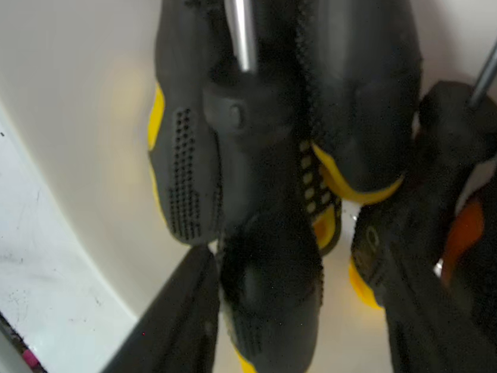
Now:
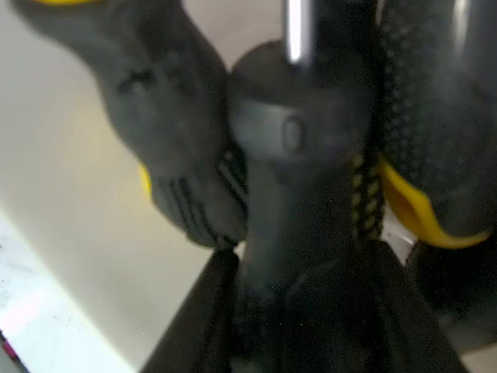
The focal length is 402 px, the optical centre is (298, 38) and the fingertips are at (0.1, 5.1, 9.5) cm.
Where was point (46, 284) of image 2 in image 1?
[65, 288]
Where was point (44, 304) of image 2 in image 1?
[62, 310]
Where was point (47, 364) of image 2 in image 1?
[65, 366]
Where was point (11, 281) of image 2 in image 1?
[32, 291]
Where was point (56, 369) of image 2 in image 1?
[72, 370]
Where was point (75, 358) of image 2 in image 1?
[89, 358]
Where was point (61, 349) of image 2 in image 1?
[77, 350]
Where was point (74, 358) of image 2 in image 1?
[88, 358]
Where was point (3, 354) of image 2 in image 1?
[24, 364]
